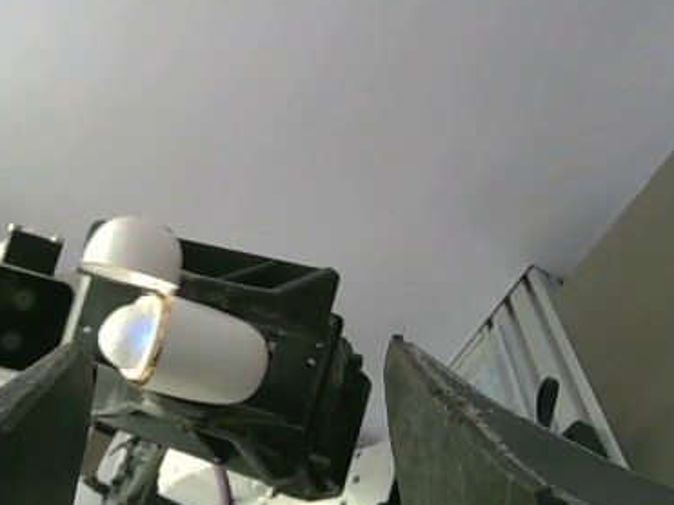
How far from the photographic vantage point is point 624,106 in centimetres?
64.3

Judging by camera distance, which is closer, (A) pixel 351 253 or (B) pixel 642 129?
(B) pixel 642 129

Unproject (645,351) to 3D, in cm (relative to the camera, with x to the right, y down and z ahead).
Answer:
(21.6, 7.0, 52.6)

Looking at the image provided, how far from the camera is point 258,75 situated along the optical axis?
63.1 cm

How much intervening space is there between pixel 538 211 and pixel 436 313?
0.477ft

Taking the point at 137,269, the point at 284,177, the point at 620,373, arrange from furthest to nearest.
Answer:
the point at 284,177
the point at 620,373
the point at 137,269

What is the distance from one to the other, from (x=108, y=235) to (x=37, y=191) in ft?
1.914

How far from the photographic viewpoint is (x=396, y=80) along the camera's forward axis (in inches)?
24.97

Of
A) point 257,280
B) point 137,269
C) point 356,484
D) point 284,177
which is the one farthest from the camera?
point 284,177

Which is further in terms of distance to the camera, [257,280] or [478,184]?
[478,184]

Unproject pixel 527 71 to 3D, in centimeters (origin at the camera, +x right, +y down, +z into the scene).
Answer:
(16.1, -15.5, 62.9)

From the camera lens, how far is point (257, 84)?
636 mm

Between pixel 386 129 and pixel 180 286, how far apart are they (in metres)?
0.507

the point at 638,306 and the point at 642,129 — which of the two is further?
the point at 642,129

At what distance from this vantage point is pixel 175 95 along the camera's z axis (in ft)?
2.102

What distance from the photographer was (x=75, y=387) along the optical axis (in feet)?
0.414

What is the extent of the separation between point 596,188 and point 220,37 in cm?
36.8

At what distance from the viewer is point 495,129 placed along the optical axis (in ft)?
2.149

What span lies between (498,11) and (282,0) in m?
0.179

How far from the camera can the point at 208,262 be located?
0.253 metres

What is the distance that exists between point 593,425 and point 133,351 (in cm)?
45.4

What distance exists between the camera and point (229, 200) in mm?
692

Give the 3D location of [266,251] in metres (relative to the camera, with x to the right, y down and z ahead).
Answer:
(-0.072, -0.001, 0.717)
